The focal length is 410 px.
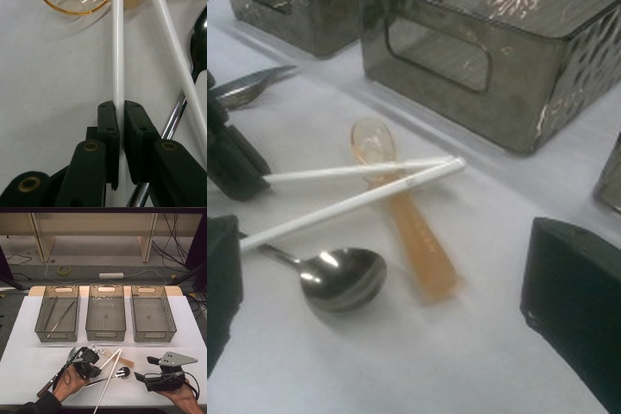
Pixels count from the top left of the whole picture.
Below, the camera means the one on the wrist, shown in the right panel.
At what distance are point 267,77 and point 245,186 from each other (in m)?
0.13

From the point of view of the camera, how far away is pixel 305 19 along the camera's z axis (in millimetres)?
323

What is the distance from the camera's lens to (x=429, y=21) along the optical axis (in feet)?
0.81

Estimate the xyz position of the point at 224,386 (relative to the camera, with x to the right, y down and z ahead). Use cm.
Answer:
(-8.3, 7.9, 16.7)

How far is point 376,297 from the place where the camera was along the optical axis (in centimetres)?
19.9

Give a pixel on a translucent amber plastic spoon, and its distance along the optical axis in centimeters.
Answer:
(408, 219), 21.6 centimeters

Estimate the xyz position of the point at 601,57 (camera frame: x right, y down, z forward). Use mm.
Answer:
(107, -87, 258)

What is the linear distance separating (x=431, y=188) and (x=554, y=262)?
0.519 feet

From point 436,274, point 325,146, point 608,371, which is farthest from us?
point 325,146

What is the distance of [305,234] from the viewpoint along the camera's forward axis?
22.2 centimetres

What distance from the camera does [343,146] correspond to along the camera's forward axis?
0.891 feet

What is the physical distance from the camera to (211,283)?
0.245 feet

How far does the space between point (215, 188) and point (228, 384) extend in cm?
12.5

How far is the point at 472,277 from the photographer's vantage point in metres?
0.21

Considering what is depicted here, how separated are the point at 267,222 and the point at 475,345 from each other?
0.429ft

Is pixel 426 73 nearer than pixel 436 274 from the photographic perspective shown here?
No

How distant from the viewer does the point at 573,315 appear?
8.8cm

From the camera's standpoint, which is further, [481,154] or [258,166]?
[481,154]
